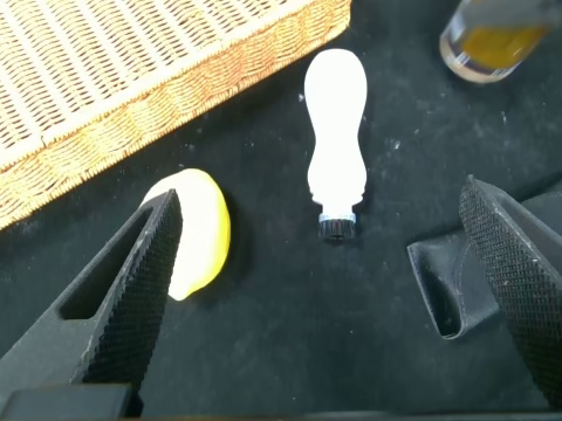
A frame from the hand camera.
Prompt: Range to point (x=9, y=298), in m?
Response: Close to 0.281 metres.

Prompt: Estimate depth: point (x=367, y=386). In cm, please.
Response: That's 26.6 centimetres.

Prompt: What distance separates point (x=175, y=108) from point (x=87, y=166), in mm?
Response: Just about 81 millimetres.

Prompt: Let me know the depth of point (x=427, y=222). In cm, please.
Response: That's 29.8 centimetres.

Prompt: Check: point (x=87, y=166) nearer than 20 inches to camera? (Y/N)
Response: Y.

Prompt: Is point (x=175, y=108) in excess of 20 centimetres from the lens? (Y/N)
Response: Y.

